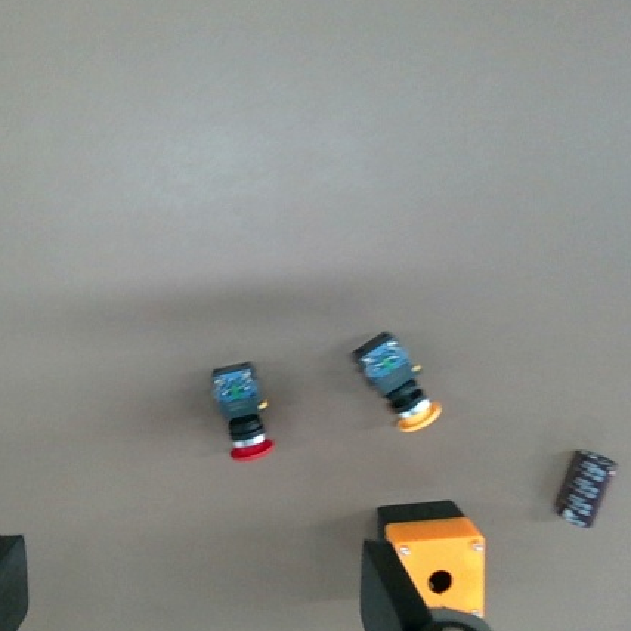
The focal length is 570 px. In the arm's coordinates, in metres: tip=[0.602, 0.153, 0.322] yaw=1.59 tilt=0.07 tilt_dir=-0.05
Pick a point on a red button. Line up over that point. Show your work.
Red button: pixel (240, 417)
Spot straight below the gripper: (222, 345)
Gap right in the image ≈ 0.015 m
Gap up in the image ≈ -0.056 m
Image right, in the arm's axes = (cos(yaw), sin(yaw)) = (cos(1.59), sin(1.59)) = (-0.019, 1.000)
Image up, in the arm's axes = (-sin(yaw), cos(yaw)) = (-1.000, -0.019)
Move = gap right × image right + gap up × image up = 0.015 × (-0.019, 1.000) + (-0.056) × (-1.000, -0.019) = (0.056, 0.016) m
Goal = tip + move = (0.602, 0.153) + (0.056, 0.016) = (0.658, 0.169) m
Length of the move = √(0.056² + 0.016²) = 0.058 m
Lined up already (within 0.02 m)? 0.058 ≥ 0.02, so no
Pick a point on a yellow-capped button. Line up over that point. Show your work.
Yellow-capped button: pixel (399, 386)
Spot straight below the gripper: (222, 345)
Gap right in the image ≈ 0.145 m
Gap up in the image ≈ -0.031 m
Image right, in the arm's axes = (cos(yaw), sin(yaw)) = (cos(1.59), sin(1.59)) = (-0.019, 1.000)
Image up, in the arm's axes = (-sin(yaw), cos(yaw)) = (-1.000, -0.019)
Move = gap right × image right + gap up × image up = 0.145 × (-0.019, 1.000) + (-0.031) × (-1.000, -0.019) = (0.028, 0.146) m
Goal = tip + move = (0.602, 0.153) + (0.028, 0.146) = (0.630, 0.299) m
Length of the move = √(0.028² + 0.146²) = 0.149 m
Lined up already (within 0.02 m)? 0.149 ≥ 0.02, so no
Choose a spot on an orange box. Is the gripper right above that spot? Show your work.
Orange box: pixel (436, 560)
Spot straight below the gripper: (222, 345)
Gap right in the image ≈ 0.174 m
Gap up in the image ≈ -0.170 m
Image right, in the arm's axes = (cos(yaw), sin(yaw)) = (cos(1.59), sin(1.59)) = (-0.019, 1.000)
Image up, in the arm's axes = (-sin(yaw), cos(yaw)) = (-1.000, -0.019)
Move = gap right × image right + gap up × image up = 0.174 × (-0.019, 1.000) + (-0.170) × (-1.000, -0.019) = (0.167, 0.177) m
Goal = tip + move = (0.602, 0.153) + (0.167, 0.177) = (0.769, 0.330) m
Length of the move = √(0.167² + 0.177²) = 0.243 m
Lined up (within 0.02 m)? 0.243 ≥ 0.02, so no
